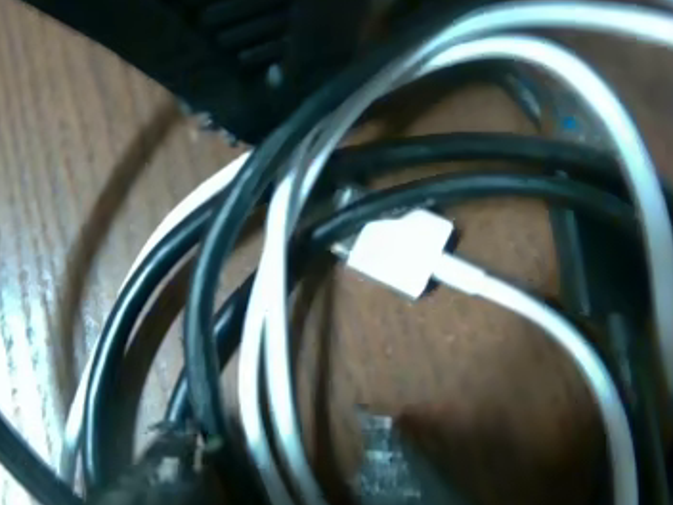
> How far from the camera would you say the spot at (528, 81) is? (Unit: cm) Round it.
11 cm
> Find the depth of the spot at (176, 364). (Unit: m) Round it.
0.11 m
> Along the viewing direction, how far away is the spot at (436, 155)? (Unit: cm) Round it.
11 cm
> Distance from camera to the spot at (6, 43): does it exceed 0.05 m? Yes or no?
yes
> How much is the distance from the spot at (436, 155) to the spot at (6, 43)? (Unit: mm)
85 mm
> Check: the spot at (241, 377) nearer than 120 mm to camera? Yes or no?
yes
